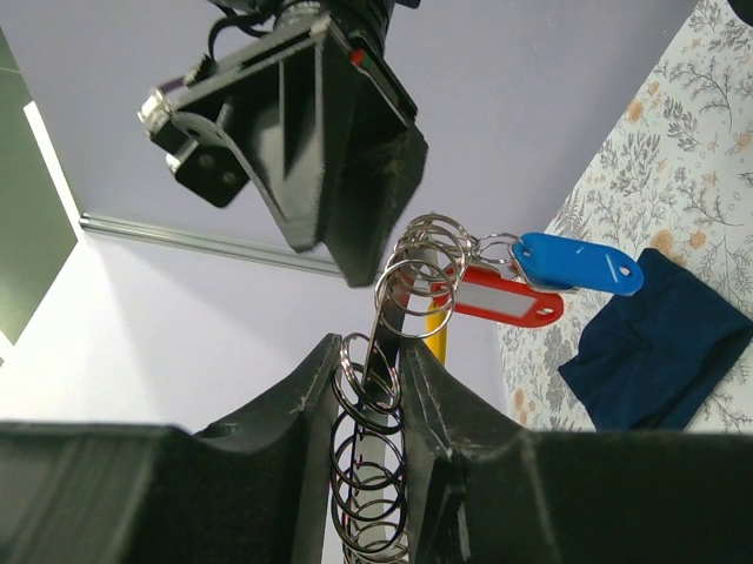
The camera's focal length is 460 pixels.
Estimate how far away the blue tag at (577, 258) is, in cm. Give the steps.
Real size: about 1.7 cm
Opposite edges: (575, 288), (579, 239)
Size in pixels = sqrt((579 - 575)^2 + (288 - 239)^2) = 49 px
Distance = focal length * real size / size in pixels = 460 * 1.7 / 49 = 16.0 cm
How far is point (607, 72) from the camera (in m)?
0.691
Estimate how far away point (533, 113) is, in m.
0.750
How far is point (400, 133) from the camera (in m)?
0.206
